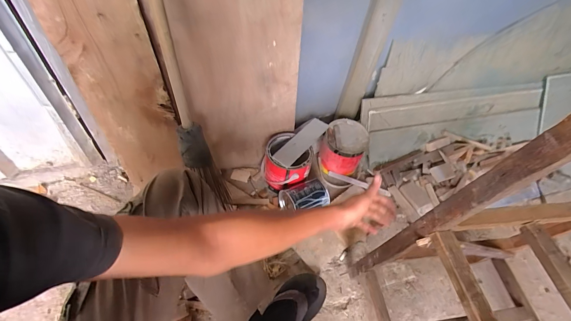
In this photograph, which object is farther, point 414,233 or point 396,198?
point 396,198

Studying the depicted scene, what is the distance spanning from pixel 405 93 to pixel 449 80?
0.186 metres

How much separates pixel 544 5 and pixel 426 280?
1049 mm

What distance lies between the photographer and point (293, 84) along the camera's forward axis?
841 millimetres

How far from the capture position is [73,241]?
231 millimetres

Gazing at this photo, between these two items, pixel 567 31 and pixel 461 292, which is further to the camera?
pixel 567 31

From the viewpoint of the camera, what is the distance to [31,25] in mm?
647

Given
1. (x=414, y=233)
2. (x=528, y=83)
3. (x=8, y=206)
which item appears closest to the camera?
(x=8, y=206)

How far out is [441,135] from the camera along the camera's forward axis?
1.086 m

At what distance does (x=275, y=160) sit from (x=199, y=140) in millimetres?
261

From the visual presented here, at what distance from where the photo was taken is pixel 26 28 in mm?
648

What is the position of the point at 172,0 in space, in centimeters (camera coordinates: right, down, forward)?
(-27.0, -38.3, 66.3)

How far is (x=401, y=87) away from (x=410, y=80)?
37mm

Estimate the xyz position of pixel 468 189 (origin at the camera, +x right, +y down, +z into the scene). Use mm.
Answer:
(248, 39, 375)

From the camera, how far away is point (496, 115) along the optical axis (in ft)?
3.759

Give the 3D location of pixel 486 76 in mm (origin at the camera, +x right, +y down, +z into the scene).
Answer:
(757, -316, 1042)

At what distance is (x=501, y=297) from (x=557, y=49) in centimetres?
97.3

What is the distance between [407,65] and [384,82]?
0.325 feet

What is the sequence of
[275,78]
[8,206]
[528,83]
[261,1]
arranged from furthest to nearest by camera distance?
[528,83]
[275,78]
[261,1]
[8,206]

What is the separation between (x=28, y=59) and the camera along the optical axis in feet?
2.259

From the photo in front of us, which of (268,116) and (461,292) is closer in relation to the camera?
(461,292)

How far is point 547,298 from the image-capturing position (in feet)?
2.679

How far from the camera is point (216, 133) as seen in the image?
0.886 meters
